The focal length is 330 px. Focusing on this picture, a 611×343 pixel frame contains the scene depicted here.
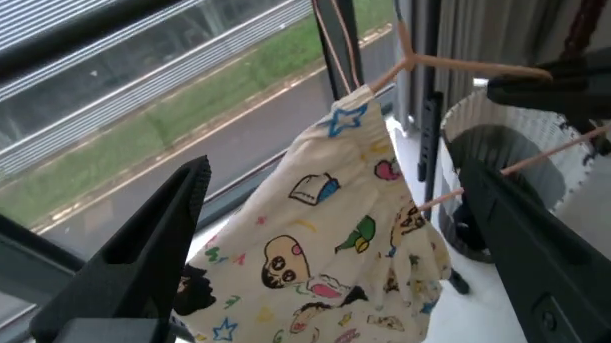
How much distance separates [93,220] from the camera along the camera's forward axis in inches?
52.55

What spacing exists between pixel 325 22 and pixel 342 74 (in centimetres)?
21.9

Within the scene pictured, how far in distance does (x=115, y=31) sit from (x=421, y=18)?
1.01 meters

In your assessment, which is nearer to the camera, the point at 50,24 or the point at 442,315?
the point at 50,24

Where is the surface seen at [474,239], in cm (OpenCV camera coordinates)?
(45.4, 18.3, 86.8)

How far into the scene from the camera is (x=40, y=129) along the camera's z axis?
1.05 metres

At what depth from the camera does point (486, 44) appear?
151.8cm

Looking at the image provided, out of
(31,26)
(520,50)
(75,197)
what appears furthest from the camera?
(520,50)

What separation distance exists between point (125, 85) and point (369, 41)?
1049 mm

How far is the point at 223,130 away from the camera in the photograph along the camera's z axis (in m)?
1.41

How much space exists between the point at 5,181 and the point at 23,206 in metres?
0.12

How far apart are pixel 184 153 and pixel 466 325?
1.24 metres

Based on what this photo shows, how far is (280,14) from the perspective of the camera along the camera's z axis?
1246 millimetres

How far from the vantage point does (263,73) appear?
135.0 centimetres

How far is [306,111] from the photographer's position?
5.200 feet

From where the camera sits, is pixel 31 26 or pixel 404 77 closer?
pixel 31 26

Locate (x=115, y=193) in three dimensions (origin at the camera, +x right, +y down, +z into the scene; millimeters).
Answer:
(-774, 90, 1315)

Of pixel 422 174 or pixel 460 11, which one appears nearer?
pixel 422 174

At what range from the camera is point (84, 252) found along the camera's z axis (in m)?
1.40

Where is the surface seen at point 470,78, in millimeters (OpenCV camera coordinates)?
(800, -451, 1565)

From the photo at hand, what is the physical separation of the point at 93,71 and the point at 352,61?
35.40 inches

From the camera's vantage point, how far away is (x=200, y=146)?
139.4 centimetres

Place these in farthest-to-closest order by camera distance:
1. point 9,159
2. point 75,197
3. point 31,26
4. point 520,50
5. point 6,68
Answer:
point 520,50, point 75,197, point 9,159, point 31,26, point 6,68
